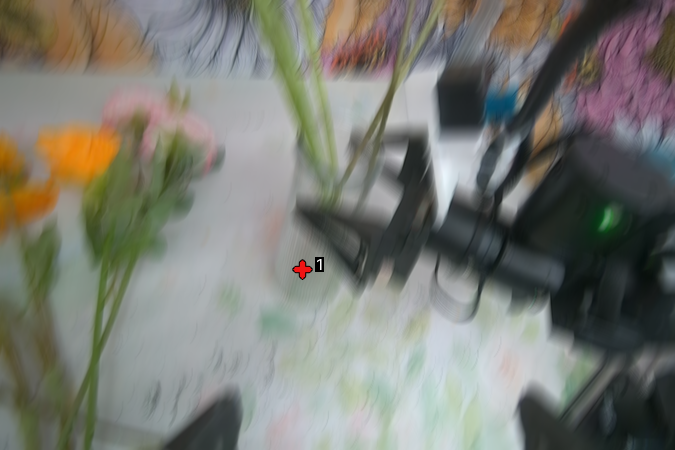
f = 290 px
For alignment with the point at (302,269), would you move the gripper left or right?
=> Left
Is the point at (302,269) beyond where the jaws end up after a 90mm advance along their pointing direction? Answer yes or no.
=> Yes
